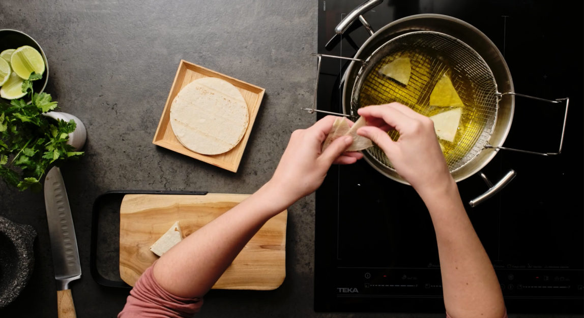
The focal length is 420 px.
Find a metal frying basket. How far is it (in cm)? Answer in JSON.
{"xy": [422, 85], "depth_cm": 72.7}
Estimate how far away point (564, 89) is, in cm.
81.7
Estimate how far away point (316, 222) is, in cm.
82.0
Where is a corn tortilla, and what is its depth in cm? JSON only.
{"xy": [209, 116], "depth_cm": 80.7}
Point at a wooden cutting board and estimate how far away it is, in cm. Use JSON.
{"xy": [191, 219], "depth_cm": 80.0}
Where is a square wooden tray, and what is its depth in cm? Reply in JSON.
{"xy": [169, 134], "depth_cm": 81.9}
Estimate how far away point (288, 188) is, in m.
0.600
